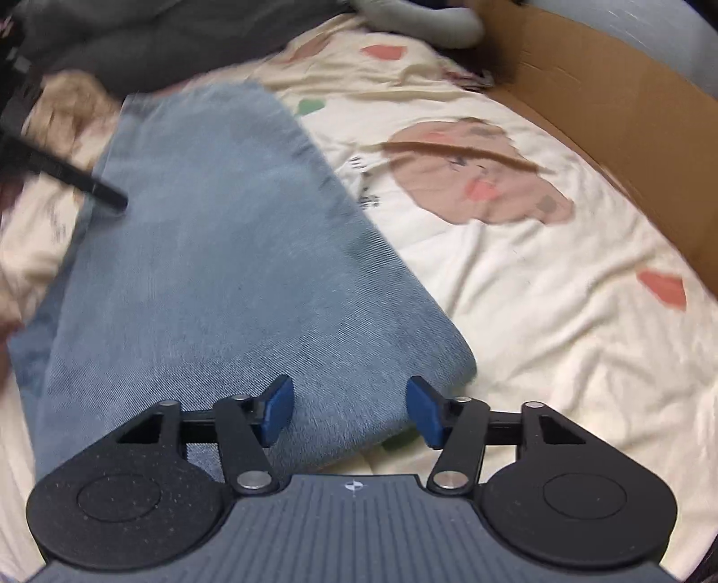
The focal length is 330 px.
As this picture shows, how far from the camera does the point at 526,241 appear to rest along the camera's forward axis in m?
0.26

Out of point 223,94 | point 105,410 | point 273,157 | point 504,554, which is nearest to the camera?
point 504,554

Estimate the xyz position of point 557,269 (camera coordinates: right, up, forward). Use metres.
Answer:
(0.170, 0.025, 0.241)

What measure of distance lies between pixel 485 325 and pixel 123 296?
0.26 meters

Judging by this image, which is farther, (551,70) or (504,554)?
(551,70)

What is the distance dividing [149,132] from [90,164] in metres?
0.15

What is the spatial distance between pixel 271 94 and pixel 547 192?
35.0 centimetres

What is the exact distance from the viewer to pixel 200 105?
349mm

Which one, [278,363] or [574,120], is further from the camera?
[574,120]

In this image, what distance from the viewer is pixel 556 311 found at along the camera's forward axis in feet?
0.71

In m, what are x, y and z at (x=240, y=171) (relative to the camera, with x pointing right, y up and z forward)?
(-0.113, 0.127, 0.294)

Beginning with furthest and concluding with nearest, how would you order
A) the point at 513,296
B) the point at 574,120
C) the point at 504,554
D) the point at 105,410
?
the point at 574,120, the point at 513,296, the point at 105,410, the point at 504,554

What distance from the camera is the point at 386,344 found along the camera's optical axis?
0.19 m

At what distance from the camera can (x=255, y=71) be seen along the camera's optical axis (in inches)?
19.74

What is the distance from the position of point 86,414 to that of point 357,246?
21.9 centimetres

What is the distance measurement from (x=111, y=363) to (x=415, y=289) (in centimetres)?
20.4

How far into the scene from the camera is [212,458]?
0.404ft

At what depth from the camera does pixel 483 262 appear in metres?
0.24

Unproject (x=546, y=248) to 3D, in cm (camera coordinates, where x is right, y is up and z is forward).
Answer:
(16.9, 4.5, 25.5)

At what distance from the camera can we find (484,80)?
0.54 m

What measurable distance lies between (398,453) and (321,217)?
6.99 inches

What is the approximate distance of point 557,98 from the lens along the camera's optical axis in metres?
0.45

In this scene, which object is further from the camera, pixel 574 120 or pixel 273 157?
pixel 574 120
